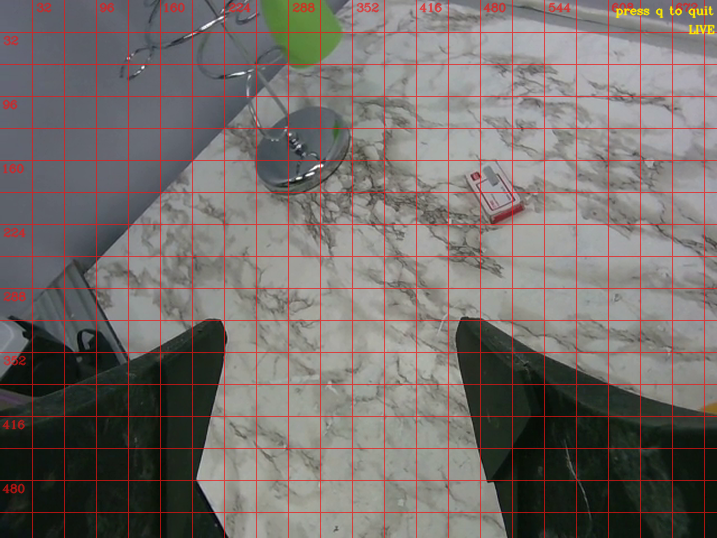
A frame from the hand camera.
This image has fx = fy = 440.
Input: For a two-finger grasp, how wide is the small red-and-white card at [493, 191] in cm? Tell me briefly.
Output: I'd say 3.9 centimetres.
